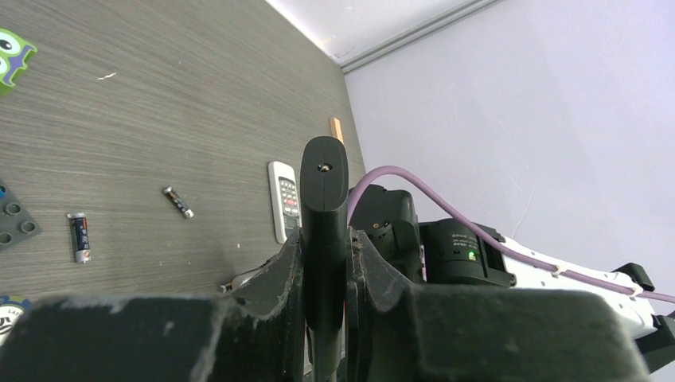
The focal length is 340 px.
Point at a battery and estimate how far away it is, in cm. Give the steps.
Pixel: (78, 219)
Edges: (76, 213), (85, 263)
Apparent size = √((85 − 76)² + (263 − 213)²) = 51 px
Physical size ≈ 4.2 cm
Depth = focal length × physical size ÷ apparent size = 340 × 4.2 ÷ 51 = 28.0 cm
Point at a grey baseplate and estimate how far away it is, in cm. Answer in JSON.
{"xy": [20, 227], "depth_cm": 24.8}
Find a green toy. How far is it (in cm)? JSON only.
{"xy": [17, 49], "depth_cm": 27.4}
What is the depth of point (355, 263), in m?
0.100
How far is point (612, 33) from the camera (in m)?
0.743
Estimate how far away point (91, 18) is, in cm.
35.7
